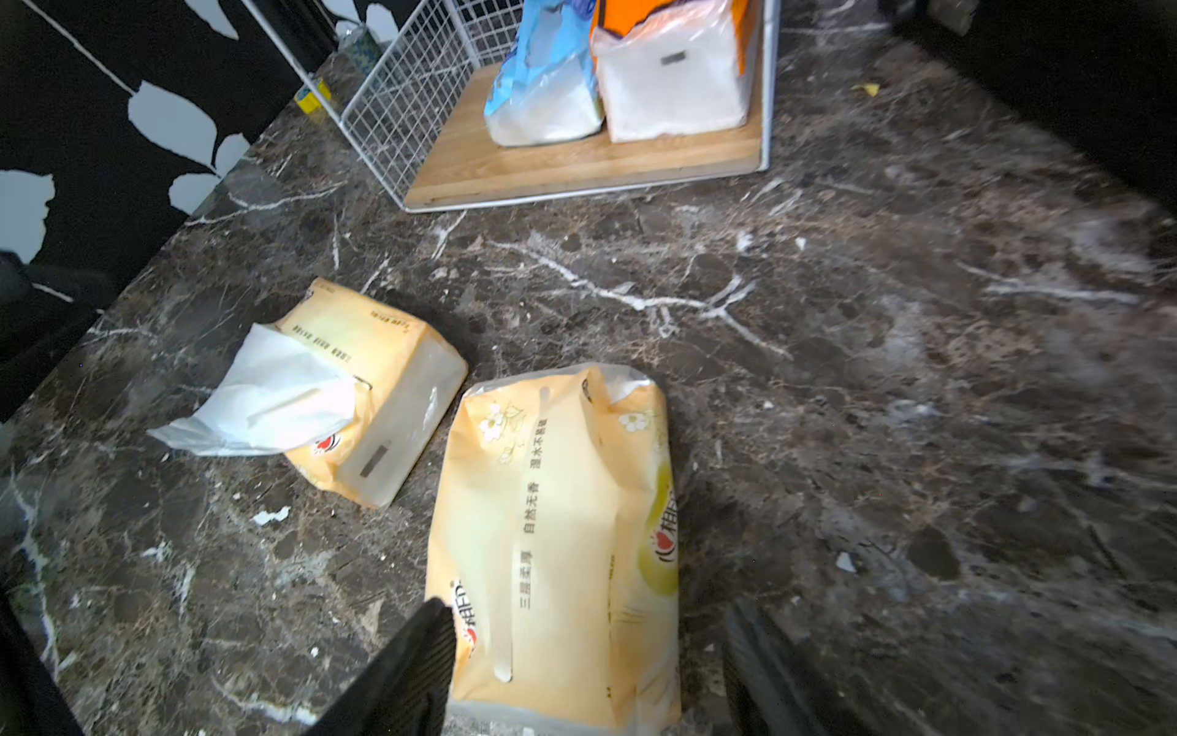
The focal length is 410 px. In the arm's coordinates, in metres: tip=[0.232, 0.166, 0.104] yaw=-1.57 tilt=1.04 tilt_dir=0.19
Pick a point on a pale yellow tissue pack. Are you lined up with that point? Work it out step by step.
Pale yellow tissue pack: at (553, 535)
Going straight down, the gripper lands at: (626, 624)
Gap right in the picture: about -0.021 m
Gap up in the picture: about 0.024 m
Picture right, in the arm's axes = (cos(yaw), sin(yaw)) = (cos(-1.57), sin(-1.57)) = (0.001, -1.000)
Picture up, in the arm's axes = (-sin(yaw), cos(yaw)) = (1.000, 0.001)
Move = gap right * picture right + gap up * picture up = -0.021 * (0.001, -1.000) + 0.024 * (1.000, 0.001) = (0.024, 0.021) m
Target = tip + move = (0.232, 0.166) + (0.024, 0.021) = (0.256, 0.187) m
Length of the move = sqrt(0.024^2 + 0.021^2) = 0.032 m
Lined up (within 0.02 m)? 0.032 >= 0.02, so no
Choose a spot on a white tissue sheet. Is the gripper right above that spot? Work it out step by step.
White tissue sheet: at (284, 397)
Going straight down, the gripper lands at: (626, 624)
Gap right in the picture: about -0.178 m
Gap up in the picture: about 0.098 m
Picture right, in the arm's axes = (cos(yaw), sin(yaw)) = (cos(-1.57), sin(-1.57)) = (0.001, -1.000)
Picture up, in the arm's axes = (-sin(yaw), cos(yaw)) = (1.000, 0.001)
Move = gap right * picture right + gap up * picture up = -0.178 * (0.001, -1.000) + 0.098 * (1.000, 0.001) = (0.098, 0.178) m
Target = tip + move = (0.232, 0.166) + (0.098, 0.178) = (0.330, 0.344) m
Length of the move = sqrt(0.098^2 + 0.178^2) = 0.203 m
Lined up (within 0.02 m)? 0.203 >= 0.02, so no
